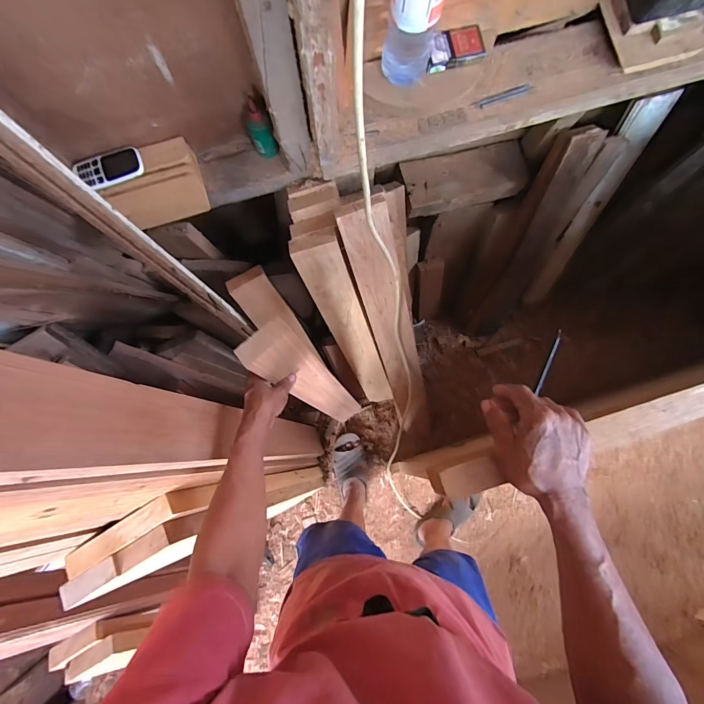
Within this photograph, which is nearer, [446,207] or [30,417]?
[30,417]

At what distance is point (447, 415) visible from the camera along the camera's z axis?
4.439ft

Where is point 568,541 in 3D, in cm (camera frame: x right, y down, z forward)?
(21.4, 18.7, 35.1)

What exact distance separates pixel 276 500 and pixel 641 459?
1.315m

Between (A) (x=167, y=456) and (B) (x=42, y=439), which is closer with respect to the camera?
(B) (x=42, y=439)

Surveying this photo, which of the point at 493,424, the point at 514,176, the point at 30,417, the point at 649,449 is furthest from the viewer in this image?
the point at 649,449

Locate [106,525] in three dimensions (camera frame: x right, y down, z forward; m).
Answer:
(-0.393, 0.278, 0.569)

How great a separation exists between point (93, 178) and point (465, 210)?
854 mm

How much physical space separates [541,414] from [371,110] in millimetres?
538

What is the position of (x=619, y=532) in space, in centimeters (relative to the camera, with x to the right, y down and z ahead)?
(96.0, 64.7, 127.4)

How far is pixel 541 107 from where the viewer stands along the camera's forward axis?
62.5 centimetres

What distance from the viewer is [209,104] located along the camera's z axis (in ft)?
1.796

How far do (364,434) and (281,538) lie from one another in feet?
1.555

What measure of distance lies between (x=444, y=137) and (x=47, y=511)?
76.5cm

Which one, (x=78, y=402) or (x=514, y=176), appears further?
(x=514, y=176)

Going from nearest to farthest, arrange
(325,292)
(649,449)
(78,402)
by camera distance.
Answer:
(78,402)
(325,292)
(649,449)

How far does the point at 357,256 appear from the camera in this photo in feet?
2.211

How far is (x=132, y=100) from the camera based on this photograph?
0.504 metres

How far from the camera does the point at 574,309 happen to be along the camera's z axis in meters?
1.404

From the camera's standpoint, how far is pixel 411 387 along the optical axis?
0.990 m

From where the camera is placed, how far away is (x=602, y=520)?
1.301m

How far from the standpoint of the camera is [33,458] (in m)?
0.294

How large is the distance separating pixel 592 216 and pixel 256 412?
3.759ft
